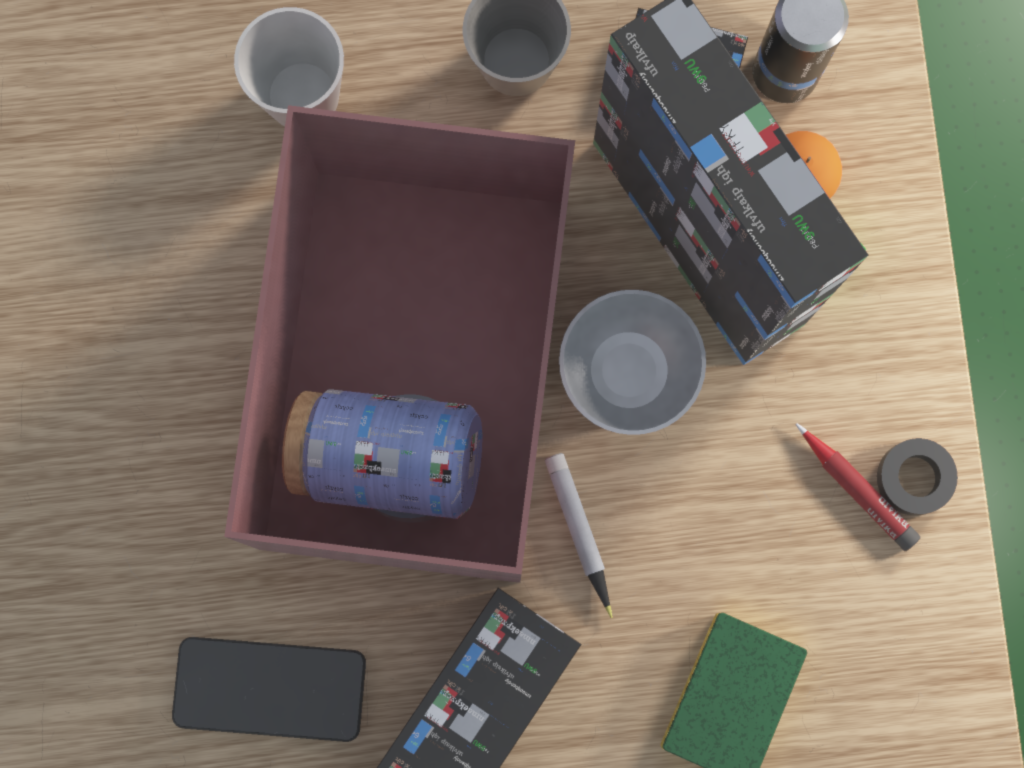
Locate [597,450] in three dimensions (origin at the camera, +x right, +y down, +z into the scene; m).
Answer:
(0.065, 0.051, 1.397)

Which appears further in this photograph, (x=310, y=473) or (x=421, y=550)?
(x=421, y=550)

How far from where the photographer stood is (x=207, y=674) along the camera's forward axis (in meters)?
1.36

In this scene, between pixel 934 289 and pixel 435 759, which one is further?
pixel 934 289

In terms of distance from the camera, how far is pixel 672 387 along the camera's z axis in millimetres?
1393

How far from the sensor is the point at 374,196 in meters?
1.42

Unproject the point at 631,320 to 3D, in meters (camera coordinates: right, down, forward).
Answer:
(0.092, -0.049, 1.399)

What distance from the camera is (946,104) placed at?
2.11 m

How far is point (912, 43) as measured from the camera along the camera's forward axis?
1.44m

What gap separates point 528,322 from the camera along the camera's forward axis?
55.42 inches

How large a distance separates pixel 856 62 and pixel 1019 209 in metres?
0.72

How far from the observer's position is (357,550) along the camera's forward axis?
1216 mm

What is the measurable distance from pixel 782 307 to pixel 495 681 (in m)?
0.34

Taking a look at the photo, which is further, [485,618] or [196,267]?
[196,267]

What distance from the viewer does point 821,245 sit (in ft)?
3.78

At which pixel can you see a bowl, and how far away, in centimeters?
(632, 362), 140.2 centimeters

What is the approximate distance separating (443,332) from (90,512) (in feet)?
0.99

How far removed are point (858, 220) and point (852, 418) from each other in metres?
0.16
